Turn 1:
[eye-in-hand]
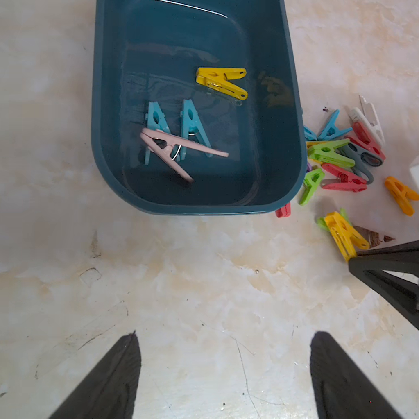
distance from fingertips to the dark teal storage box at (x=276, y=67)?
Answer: about 242 mm
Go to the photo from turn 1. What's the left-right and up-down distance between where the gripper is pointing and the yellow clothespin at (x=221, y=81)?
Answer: 2 mm right, then 61 mm up
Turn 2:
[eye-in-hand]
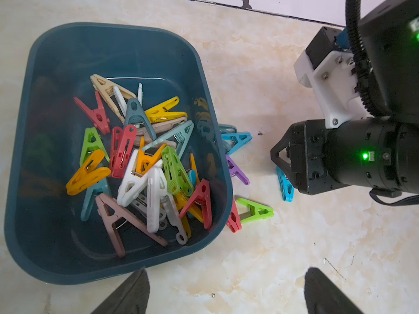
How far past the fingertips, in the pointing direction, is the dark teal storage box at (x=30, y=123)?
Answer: about 99 mm
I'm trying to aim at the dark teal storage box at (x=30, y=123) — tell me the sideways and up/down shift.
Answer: 157 mm left, then 48 mm up
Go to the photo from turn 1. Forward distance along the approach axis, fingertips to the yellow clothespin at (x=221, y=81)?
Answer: about 236 mm
